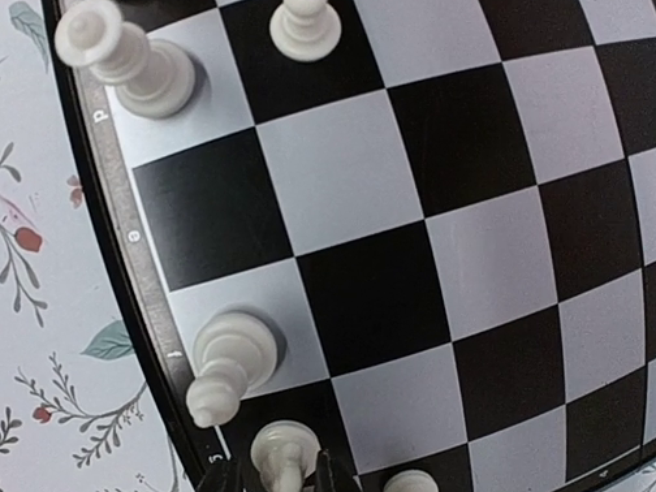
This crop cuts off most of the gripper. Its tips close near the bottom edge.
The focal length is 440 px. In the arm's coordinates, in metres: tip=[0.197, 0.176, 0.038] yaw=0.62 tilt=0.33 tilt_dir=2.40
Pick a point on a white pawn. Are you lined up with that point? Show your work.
White pawn: at (303, 22)
Where the gripper would land: (276, 475)
Error right in the picture: about 0.007 m
Error up in the picture: about 0.098 m
Picture right, in the arm's axes = (cos(yaw), sin(yaw)) = (cos(0.62), sin(0.62)) = (0.814, 0.581)
Picture up, in the arm's axes = (-sin(yaw), cos(yaw)) = (-0.581, 0.814)
Move = error right * picture right + error up * picture up = 0.007 * (0.814, 0.581) + 0.098 * (-0.581, 0.814) = (-0.051, 0.084) m
Target = tip + move = (0.197, 0.176) + (-0.051, 0.084) = (0.146, 0.260) m
Length of the move = sqrt((-0.051)^2 + 0.084^2) = 0.098 m
Lined up (within 0.02 m)? 0.098 >= 0.02, so no
